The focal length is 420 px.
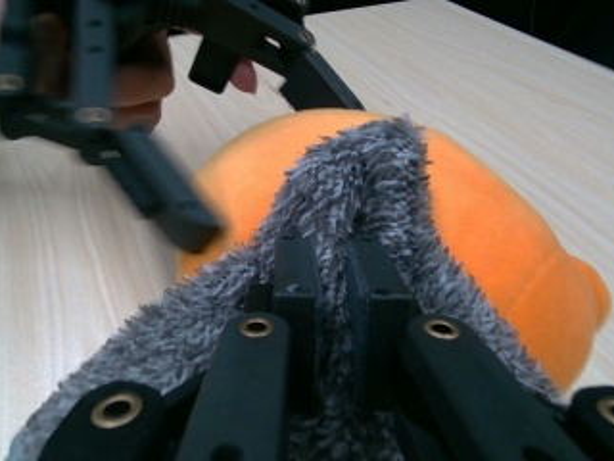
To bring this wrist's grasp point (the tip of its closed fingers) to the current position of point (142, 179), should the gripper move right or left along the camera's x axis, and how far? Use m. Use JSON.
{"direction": "left", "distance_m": 0.050}

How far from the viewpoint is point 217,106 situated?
35.6 centimetres

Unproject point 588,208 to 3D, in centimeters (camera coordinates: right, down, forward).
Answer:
(18.7, -1.5, 28.9)

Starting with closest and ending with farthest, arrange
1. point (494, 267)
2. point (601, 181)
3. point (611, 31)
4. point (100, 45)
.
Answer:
point (494, 267)
point (100, 45)
point (601, 181)
point (611, 31)

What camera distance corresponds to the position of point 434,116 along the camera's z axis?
36.5 centimetres

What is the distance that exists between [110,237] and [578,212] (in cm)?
30.0

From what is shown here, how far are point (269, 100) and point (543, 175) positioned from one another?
225mm

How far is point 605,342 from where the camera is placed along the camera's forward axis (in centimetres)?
21.4

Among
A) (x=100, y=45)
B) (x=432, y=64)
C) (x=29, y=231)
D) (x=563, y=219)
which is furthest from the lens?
(x=432, y=64)

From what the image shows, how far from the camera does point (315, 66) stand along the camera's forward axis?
6.54 inches

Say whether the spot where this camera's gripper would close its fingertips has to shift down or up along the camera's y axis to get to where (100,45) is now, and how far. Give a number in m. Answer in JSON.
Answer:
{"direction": "up", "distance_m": 0.063}

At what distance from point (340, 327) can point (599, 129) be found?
1.250ft

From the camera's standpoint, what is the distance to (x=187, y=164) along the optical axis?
0.979 feet

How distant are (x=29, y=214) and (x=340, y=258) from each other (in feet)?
0.797

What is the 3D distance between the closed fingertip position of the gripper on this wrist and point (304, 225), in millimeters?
20

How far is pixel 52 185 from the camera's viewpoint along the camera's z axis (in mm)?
271

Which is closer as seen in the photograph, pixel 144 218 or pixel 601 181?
pixel 144 218

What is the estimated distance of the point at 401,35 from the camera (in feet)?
1.616

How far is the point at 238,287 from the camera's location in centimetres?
8.9

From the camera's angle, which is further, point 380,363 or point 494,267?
point 494,267

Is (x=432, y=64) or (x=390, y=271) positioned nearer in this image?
(x=390, y=271)

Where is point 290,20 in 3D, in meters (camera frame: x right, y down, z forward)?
(-0.007, -0.089, 0.177)

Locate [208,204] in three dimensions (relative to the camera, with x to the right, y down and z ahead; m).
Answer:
(-0.029, -0.008, 0.121)

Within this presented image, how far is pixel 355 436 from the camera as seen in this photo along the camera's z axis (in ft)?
0.258

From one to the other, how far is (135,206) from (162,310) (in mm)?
52

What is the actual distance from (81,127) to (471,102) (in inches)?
13.96

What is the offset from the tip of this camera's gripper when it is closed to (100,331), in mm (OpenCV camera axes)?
(-103, 43, 86)
